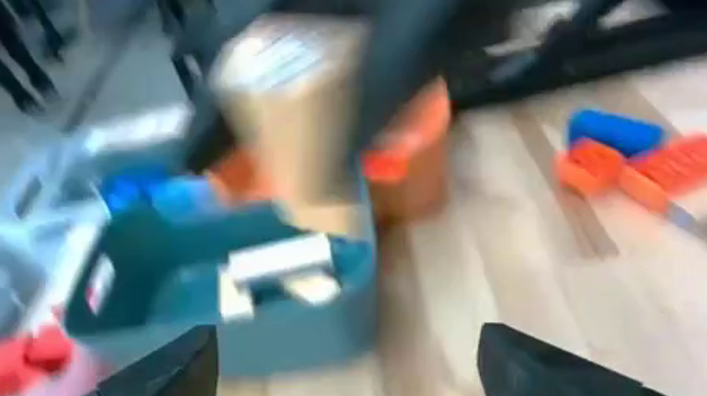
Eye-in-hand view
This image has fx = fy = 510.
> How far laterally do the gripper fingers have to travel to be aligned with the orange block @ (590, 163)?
8.0 in to the right
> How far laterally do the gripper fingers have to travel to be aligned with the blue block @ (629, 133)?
9.3 in to the right
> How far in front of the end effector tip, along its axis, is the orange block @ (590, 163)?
11.1 in
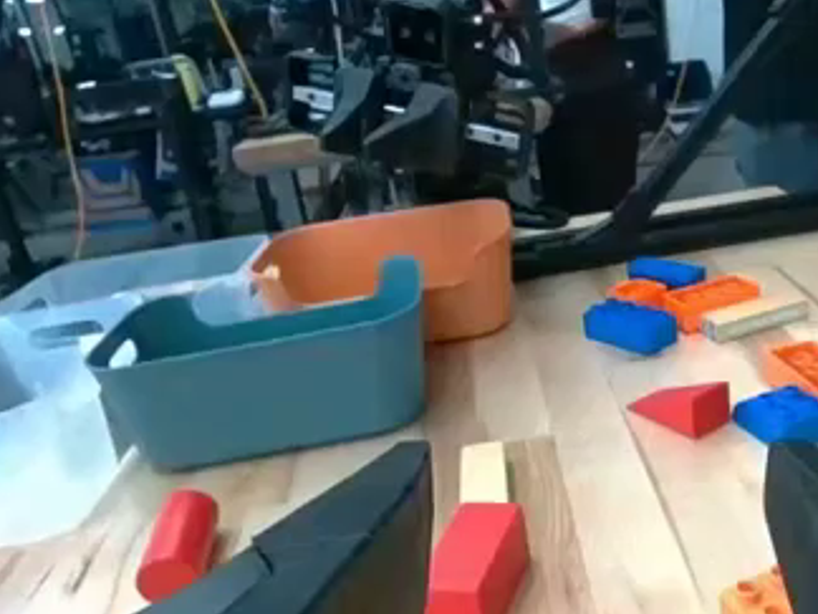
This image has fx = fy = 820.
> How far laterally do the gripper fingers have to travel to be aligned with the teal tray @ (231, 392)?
7.2 in to the left
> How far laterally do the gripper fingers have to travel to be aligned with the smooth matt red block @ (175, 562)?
6.8 in to the left
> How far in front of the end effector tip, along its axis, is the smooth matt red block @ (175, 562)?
8.8 in
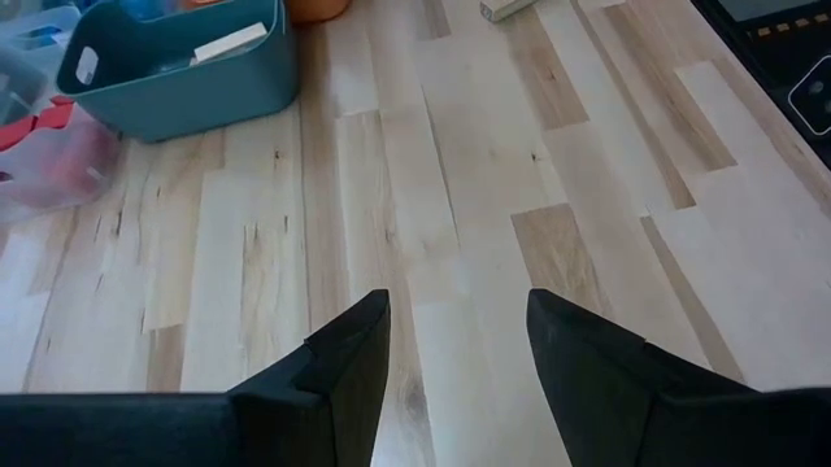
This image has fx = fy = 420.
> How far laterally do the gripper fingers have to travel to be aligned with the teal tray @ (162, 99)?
9.5 in to the left
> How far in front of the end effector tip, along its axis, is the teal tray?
11.6 in
